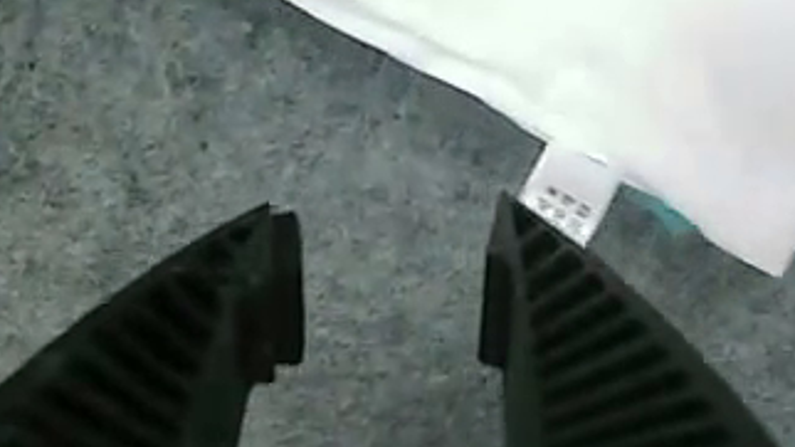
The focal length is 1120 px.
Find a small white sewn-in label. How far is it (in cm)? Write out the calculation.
Pixel: (571, 186)
Edges: (530, 174), (605, 211)
Span in pixels = √((605 − 530)² + (211 − 174)²) = 84 px
Real span ≈ 1.5 cm
Distance = focal length × real span ÷ span in pixels = 1120 × 1.5 ÷ 84 = 20.0 cm
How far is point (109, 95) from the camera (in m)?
0.237
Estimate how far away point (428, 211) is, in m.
0.255
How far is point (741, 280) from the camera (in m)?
0.268
